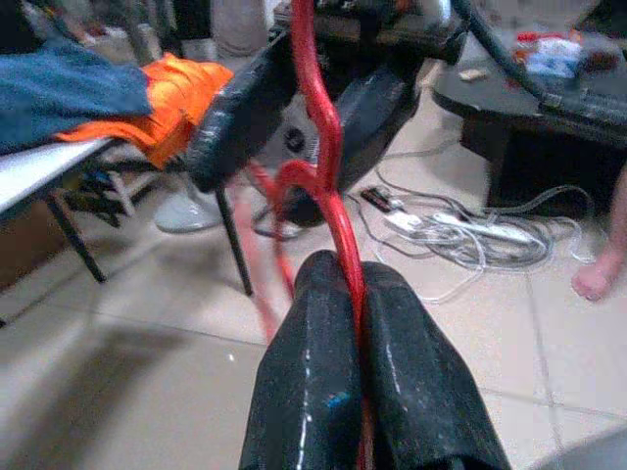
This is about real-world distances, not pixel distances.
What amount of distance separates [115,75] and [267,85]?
0.641m

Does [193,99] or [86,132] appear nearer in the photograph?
[86,132]

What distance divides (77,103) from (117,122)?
0.196 feet

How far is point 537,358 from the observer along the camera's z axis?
1.014 metres

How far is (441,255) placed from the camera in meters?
1.357

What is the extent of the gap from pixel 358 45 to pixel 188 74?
791 millimetres

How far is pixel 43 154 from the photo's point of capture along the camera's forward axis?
58.7cm

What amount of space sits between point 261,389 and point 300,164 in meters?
0.050

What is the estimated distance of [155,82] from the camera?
76.4 centimetres

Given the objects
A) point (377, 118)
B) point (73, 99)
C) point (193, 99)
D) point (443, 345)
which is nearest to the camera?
point (443, 345)

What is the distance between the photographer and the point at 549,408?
3.008ft

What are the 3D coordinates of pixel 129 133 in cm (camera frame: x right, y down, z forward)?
(-31.3, -16.9, 66.1)

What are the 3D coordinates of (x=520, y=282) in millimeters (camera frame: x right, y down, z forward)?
(633, 149, 1223)

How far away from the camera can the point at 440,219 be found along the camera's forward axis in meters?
1.507

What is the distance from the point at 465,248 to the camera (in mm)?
1376

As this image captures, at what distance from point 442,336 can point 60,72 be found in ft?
2.555

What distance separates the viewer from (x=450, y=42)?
135 millimetres

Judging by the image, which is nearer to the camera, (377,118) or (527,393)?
(377,118)

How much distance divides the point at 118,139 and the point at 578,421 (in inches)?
44.25

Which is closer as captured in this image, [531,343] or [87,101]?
[87,101]

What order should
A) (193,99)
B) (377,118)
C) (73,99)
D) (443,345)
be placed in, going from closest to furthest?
(443,345) → (377,118) → (73,99) → (193,99)

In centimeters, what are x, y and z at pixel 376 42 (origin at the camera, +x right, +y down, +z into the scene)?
(2.2, -7.0, 14.3)

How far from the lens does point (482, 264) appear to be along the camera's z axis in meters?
1.303
